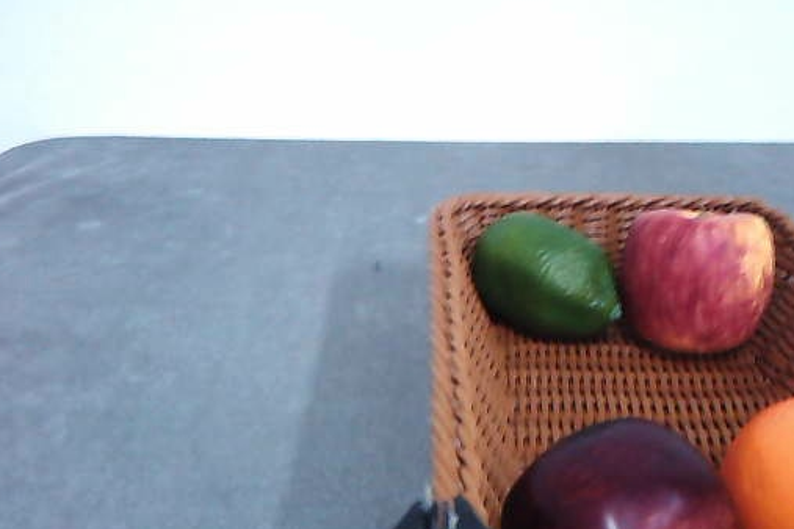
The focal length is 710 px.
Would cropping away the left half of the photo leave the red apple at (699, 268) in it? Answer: yes
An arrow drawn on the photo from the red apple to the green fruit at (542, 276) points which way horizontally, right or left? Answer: left
